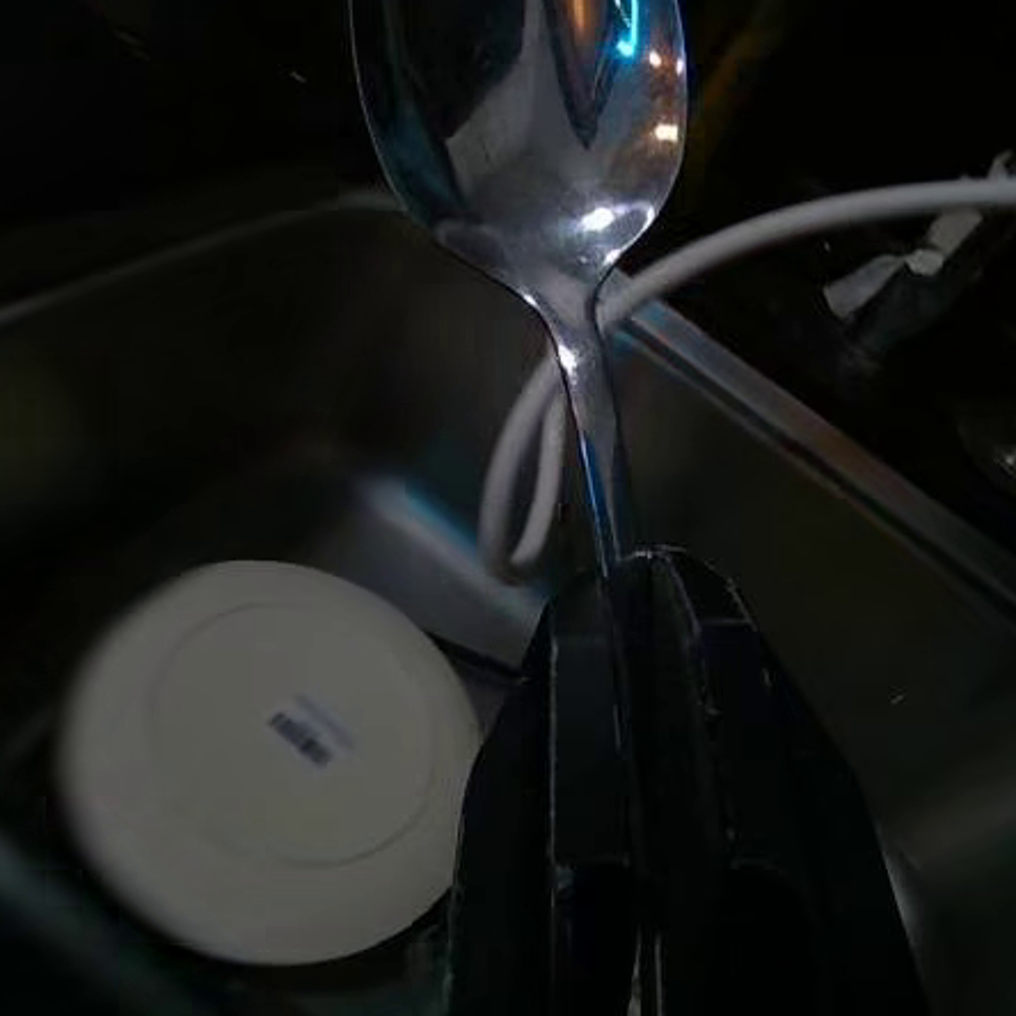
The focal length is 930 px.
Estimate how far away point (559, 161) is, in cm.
13.7
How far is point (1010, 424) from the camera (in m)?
0.557
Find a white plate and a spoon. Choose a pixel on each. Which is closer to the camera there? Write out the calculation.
White plate: pixel (264, 751), depth: about 43.3 cm
Spoon: pixel (525, 78), depth: about 13.4 cm
Comparison: 13.4 < 43.3
Answer: spoon
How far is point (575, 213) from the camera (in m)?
0.137
